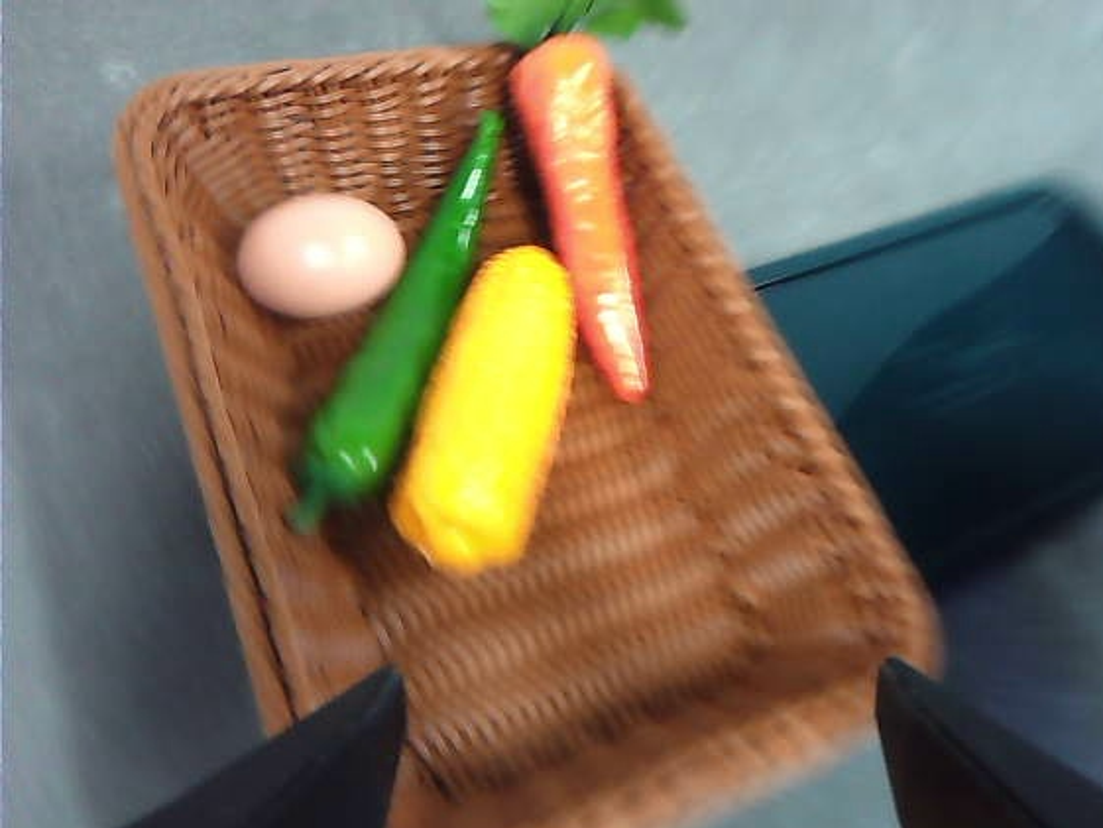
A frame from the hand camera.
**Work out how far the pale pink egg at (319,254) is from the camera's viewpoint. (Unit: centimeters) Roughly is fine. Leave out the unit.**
33

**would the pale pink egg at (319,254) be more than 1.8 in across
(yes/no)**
yes

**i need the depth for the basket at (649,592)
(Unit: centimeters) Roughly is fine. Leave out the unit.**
33

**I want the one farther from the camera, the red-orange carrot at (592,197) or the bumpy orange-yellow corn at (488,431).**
red-orange carrot

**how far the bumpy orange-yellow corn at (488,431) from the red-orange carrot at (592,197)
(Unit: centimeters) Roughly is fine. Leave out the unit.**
11

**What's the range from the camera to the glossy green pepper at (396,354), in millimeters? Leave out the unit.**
320

